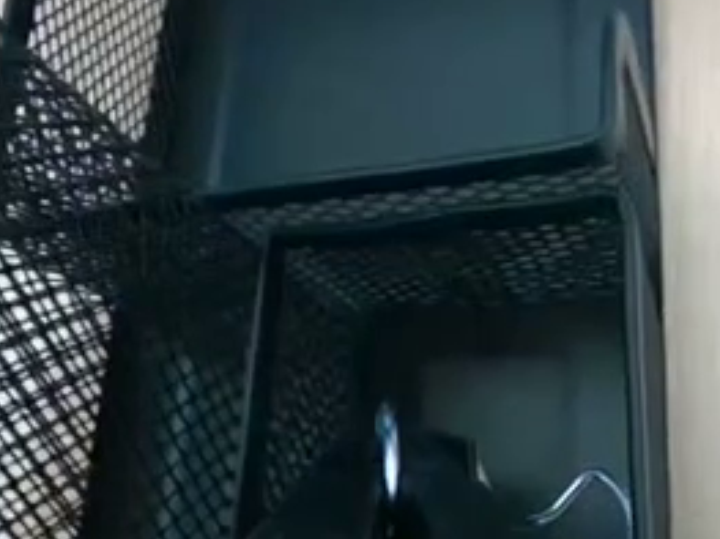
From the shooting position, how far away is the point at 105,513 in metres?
0.15

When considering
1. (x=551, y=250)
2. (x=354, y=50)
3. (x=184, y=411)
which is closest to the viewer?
(x=551, y=250)

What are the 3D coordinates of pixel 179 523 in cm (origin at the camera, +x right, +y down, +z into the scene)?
(-3.1, 4.4, 15.0)

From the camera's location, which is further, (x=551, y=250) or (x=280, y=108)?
(x=280, y=108)

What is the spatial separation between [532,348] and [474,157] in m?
0.04

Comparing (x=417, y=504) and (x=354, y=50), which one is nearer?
(x=417, y=504)

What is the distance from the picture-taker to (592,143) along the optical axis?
10.7cm

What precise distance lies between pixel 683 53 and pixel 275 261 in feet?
0.27

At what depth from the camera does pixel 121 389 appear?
0.16 metres

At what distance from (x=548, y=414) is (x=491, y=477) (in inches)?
0.53

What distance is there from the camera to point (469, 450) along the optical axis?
137mm

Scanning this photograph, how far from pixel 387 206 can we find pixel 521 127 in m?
0.05

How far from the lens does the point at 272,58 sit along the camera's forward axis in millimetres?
193

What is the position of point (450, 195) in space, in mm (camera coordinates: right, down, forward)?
(11, -9, 117)

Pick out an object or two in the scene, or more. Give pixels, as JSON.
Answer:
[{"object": "small wire-handled clip", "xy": [579, 507]}]

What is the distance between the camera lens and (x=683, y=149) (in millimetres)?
151

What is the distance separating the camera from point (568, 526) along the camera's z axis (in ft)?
0.43

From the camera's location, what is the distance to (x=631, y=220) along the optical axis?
0.12m
